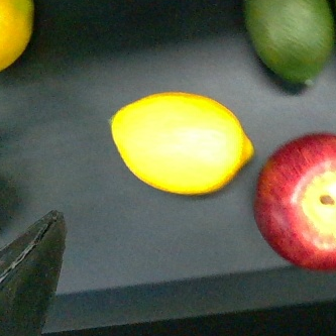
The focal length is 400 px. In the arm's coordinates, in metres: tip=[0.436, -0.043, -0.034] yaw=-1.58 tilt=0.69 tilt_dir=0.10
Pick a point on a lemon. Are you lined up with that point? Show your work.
Lemon: pixel (180, 143)
Spot straight below the gripper: (236, 212)
Error right in the picture ≈ -0.034 m
Error up in the picture ≈ 0.043 m
Picture right, in the arm's axes = (cos(yaw), sin(yaw)) = (cos(-1.58), sin(-1.58)) = (-0.009, -1.000)
Picture up, in the arm's axes = (-sin(yaw), cos(yaw)) = (1.000, -0.009)
Move = error right × picture right + error up × picture up = -0.034 × (-0.009, -1.000) + 0.043 × (1.000, -0.009) = (0.043, 0.034) m
Target = tip + move = (0.436, -0.043) + (0.043, 0.034) = (0.479, -0.009) m
Distance to move = √(0.043² + 0.034²) = 0.055 m
Lined up (within 0.02 m)? 0.055 ≥ 0.02, so no
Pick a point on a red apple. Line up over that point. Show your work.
Red apple: pixel (325, 200)
Spot straight below the gripper: (236, 212)
Error right in the picture ≈ 0.049 m
Error up in the picture ≈ 0.008 m
Picture right, in the arm's axes = (cos(yaw), sin(yaw)) = (cos(-1.58), sin(-1.58)) = (-0.009, -1.000)
Picture up, in the arm's axes = (-sin(yaw), cos(yaw)) = (1.000, -0.009)
Move = error right × picture right + error up × picture up = 0.049 × (-0.009, -1.000) + 0.008 × (1.000, -0.009) = (0.008, -0.049) m
Target = tip + move = (0.436, -0.043) + (0.008, -0.049) = (0.444, -0.092) m
Distance to move = √(0.008² + (-0.049)²) = 0.050 m
Already lined up (within 0.02 m)? 0.050 ≥ 0.02, so no
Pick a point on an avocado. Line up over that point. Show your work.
Avocado: pixel (288, 17)
Spot straight below the gripper: (236, 212)
Error right in the picture ≈ 0.031 m
Error up in the picture ≈ 0.118 m
Picture right, in the arm's axes = (cos(yaw), sin(yaw)) = (cos(-1.58), sin(-1.58)) = (-0.009, -1.000)
Picture up, in the arm's axes = (-sin(yaw), cos(yaw)) = (1.000, -0.009)
Move = error right × picture right + error up × picture up = 0.031 × (-0.009, -1.000) + 0.118 × (1.000, -0.009) = (0.118, -0.032) m
Target = tip + move = (0.436, -0.043) + (0.118, -0.032) = (0.554, -0.075) m
Distance to move = √(0.118² + (-0.032)²) = 0.122 m
Already lined up (within 0.02 m)? 0.122 ≥ 0.02, so no
